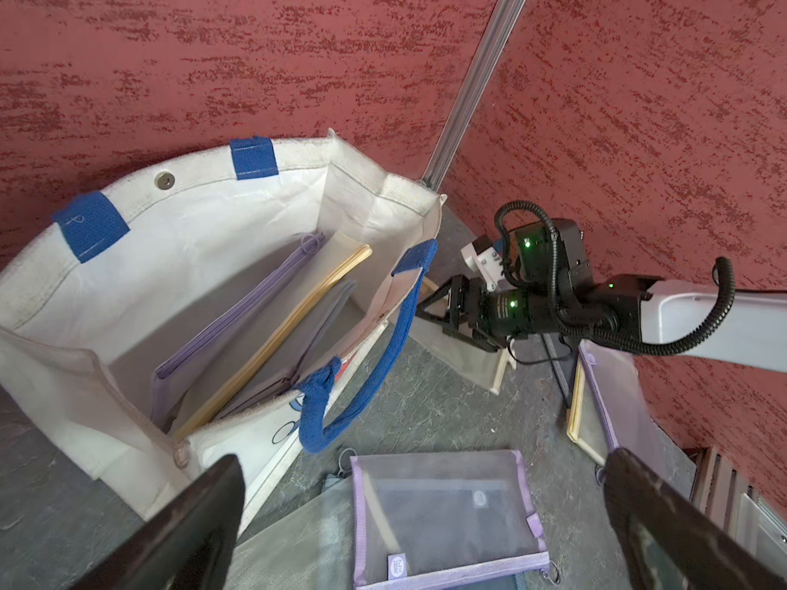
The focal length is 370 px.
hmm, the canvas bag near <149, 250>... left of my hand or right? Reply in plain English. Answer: Measured against the claw, the canvas bag near <149, 250> lies left.
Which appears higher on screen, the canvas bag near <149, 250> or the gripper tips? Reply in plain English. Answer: The canvas bag near <149, 250> is higher in the picture.
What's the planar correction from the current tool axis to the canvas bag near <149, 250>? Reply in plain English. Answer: To line the gripper up with the canvas bag near <149, 250> in its own frame, it should move 22.9cm to the left and 4.0cm down.
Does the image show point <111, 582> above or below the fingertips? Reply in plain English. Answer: In the image, point <111, 582> is below the fingertips.
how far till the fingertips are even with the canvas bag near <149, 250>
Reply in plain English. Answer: The remaining forward travel before the fingers are even with the canvas bag near <149, 250> is 21.2cm.
